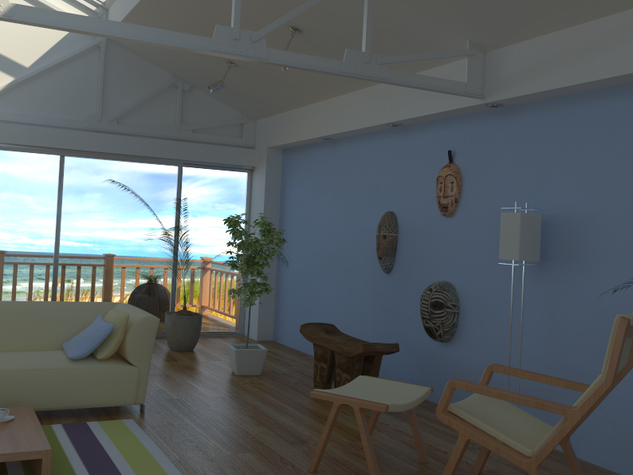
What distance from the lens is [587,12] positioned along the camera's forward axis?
13.2 ft

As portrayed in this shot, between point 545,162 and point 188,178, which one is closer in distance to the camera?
point 545,162

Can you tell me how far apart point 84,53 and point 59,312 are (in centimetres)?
350

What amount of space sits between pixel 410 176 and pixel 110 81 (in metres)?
3.64

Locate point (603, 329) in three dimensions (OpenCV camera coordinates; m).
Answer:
(1.66, 0.53, 4.18)

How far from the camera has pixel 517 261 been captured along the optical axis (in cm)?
480

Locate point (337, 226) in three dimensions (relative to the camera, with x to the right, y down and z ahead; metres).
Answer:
(0.21, -0.11, 6.93)

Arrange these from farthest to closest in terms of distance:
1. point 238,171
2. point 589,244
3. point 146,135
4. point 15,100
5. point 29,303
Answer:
point 238,171
point 146,135
point 15,100
point 29,303
point 589,244

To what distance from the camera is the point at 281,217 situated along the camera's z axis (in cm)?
808

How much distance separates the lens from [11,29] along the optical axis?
706 centimetres

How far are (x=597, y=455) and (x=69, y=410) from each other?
10.8ft

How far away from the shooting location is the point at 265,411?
494 cm

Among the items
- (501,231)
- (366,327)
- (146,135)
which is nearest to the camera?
(501,231)

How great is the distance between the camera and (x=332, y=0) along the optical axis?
494cm

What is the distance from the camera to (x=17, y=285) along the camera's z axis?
715cm

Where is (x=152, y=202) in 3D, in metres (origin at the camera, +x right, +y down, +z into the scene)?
(-1.82, -0.39, 7.79)

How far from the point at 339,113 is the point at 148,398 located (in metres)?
3.11

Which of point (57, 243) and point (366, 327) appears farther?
point (57, 243)

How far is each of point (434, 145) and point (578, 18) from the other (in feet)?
5.63

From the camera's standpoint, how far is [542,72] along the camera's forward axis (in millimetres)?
4395

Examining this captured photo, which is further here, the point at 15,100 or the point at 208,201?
the point at 208,201

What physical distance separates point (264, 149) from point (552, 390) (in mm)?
4578

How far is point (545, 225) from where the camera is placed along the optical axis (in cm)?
459
